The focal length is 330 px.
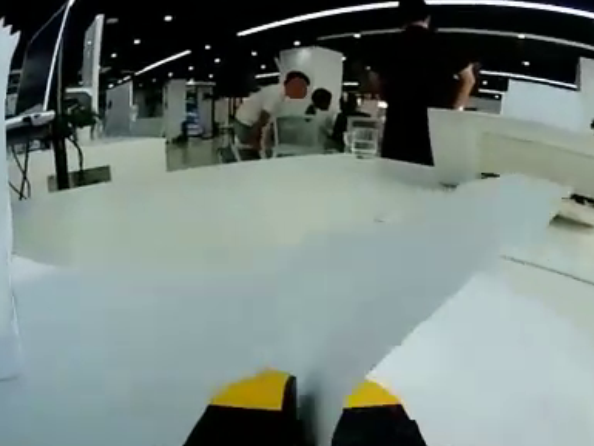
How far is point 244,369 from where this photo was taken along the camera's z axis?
12.9 cm

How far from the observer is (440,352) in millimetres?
140

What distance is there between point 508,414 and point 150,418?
142mm

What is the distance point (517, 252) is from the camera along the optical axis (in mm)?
265

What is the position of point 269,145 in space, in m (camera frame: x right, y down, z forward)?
(-0.272, -0.753, 3.114)

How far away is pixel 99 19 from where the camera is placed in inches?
91.56

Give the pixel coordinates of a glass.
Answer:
[363, 133]

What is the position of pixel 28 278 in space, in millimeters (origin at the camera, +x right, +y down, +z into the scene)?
(-200, 40, 179)

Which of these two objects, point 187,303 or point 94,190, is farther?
point 94,190

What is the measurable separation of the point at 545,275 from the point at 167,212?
39.2 centimetres

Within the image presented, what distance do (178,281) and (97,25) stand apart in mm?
3488

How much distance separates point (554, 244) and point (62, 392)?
44.5 cm

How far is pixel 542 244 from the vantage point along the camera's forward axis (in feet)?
0.94

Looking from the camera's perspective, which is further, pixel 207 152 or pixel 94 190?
pixel 207 152

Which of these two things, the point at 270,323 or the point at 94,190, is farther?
the point at 94,190

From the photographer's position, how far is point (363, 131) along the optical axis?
0.91 metres

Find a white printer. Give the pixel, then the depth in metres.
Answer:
(542, 161), 0.441 metres

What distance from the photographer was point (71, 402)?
0.308ft

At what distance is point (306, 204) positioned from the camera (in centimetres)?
40.7
